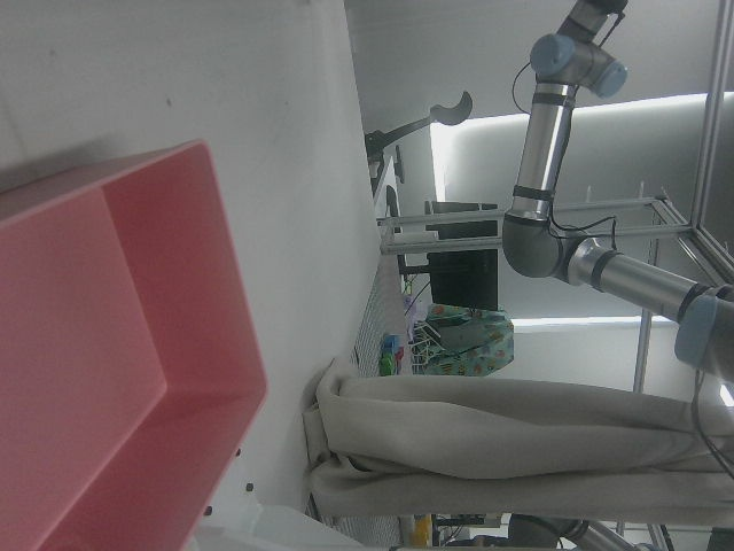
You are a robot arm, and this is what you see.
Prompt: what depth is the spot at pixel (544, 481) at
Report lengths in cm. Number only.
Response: 84.8

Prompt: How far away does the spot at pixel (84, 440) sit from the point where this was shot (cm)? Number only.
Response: 40.3

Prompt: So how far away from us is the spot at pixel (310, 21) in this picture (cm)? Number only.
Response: 106.8

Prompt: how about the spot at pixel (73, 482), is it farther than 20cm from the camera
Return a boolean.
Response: true

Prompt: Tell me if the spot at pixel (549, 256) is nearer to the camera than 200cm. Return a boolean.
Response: true

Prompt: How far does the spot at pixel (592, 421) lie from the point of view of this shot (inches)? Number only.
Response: 34.9

